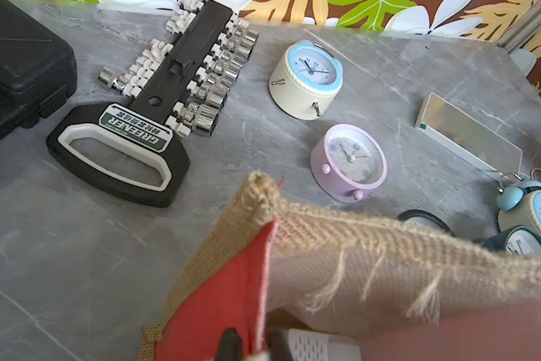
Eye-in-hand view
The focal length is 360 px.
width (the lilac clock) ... 7.9 centimeters
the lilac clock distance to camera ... 43.4 centimeters
